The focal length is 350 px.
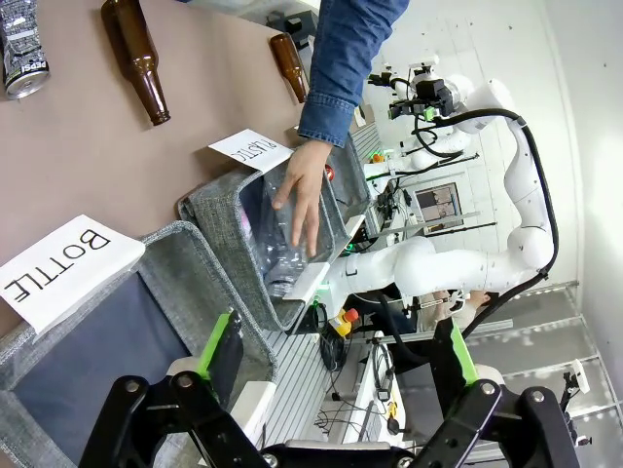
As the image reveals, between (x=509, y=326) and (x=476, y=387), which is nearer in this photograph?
(x=476, y=387)

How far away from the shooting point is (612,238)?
2377mm

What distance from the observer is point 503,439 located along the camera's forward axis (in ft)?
0.301

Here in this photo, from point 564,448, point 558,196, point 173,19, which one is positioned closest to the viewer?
point 564,448

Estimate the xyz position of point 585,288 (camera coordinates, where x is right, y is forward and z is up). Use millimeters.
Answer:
(2916, 3058, -392)

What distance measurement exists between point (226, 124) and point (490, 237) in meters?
3.414

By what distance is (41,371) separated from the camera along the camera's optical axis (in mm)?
236

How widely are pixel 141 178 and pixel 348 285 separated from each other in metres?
0.687

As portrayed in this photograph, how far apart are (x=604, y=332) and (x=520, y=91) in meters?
2.471

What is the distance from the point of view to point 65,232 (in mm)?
284

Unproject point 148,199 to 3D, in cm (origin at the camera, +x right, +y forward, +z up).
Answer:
(-22.2, 41.9, 6.9)

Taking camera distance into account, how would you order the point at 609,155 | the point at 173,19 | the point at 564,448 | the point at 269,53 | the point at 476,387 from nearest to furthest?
the point at 564,448
the point at 476,387
the point at 173,19
the point at 269,53
the point at 609,155

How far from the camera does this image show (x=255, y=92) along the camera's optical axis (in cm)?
75.1

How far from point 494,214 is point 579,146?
1.169 m

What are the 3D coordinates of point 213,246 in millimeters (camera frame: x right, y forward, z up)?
(-137, 446, 8)

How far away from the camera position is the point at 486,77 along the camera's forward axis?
275.0 cm

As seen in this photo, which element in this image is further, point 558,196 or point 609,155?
point 558,196

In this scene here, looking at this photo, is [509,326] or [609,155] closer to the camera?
[609,155]

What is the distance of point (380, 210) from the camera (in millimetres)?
2271

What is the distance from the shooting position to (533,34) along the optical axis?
2399mm

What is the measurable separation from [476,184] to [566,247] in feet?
4.282

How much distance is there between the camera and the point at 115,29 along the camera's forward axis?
374 millimetres

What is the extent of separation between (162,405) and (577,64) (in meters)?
3.601
